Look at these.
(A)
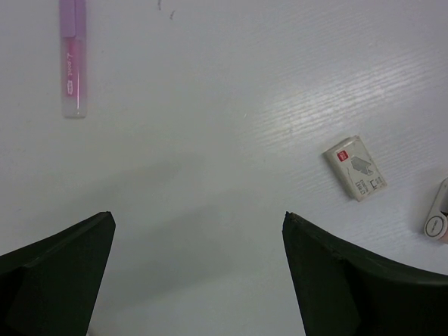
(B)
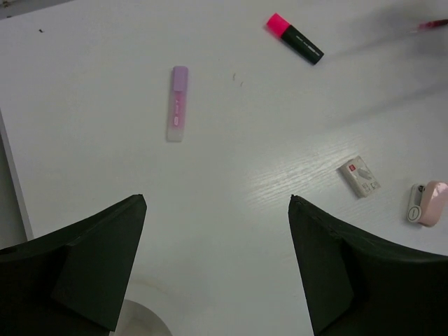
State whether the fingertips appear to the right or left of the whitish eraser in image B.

left

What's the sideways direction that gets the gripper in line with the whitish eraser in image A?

right

